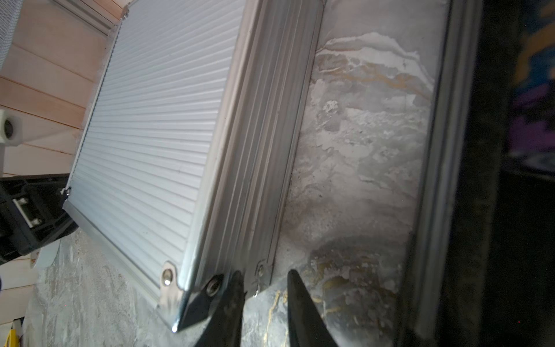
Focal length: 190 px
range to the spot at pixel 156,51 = 143 mm.
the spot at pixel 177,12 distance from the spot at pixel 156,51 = 30 mm.
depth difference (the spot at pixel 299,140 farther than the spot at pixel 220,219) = 51 mm.
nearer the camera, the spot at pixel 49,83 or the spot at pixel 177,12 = The spot at pixel 177,12.
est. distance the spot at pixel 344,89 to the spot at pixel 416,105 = 40 mm.
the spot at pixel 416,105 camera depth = 101 mm.
